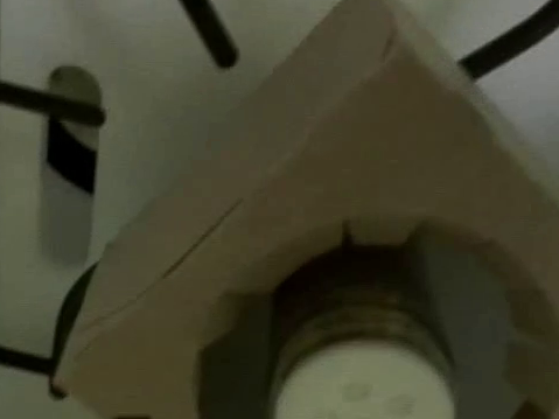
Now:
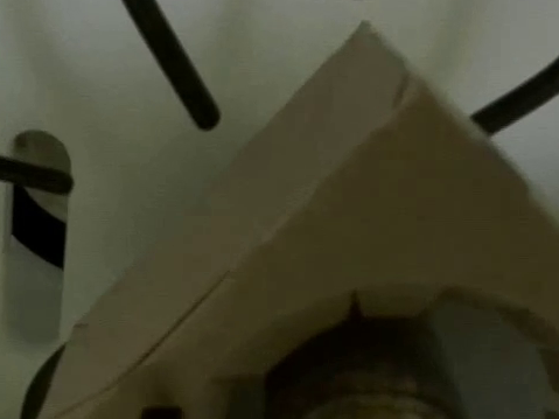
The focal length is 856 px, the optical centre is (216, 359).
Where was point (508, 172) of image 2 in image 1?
[478, 119]
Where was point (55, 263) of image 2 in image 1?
[86, 189]
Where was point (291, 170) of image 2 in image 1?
[298, 109]
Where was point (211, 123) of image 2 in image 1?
[230, 62]
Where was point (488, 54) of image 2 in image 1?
out of view
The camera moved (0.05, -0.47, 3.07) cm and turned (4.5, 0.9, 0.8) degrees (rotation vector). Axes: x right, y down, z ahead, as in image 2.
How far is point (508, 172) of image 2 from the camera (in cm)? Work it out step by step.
Same point in image 1: (478, 119)
Lens distortion: small
Corrected for the turn = (478, 119) rotated by (-4.5, -0.9, -0.8) degrees = (456, 188)
Shift in x = 456 − 508 = -52 px
Pixels from centre = 456 − 216 = 240 px
Depth = (focal length × move right − pixels from centre × move ahead) / shift = (856 × 0.05 − 240 × 3.07) / (-52) = (42.8 − 736.8) / (-52) = -694 / (-52) = 13.3 cm
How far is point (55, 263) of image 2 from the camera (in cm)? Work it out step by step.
Same point in image 1: (86, 189)
Lens distortion: small
Corrected for the turn = (86, 189) rotated by (-4.5, -0.9, -0.8) degrees = (72, 260)
Shift in x = 72 − 55 = 17 px
Pixels from centre = 72 − 216 = -144 px
Depth = (focal length × move right − pixels from centre × move ahead) / shift = (856 × 0.05 − (-144) × 3.07) / 17 = (42.8 − (-442.08)) / 17 = 484.88 / 17 = 28.5 cm
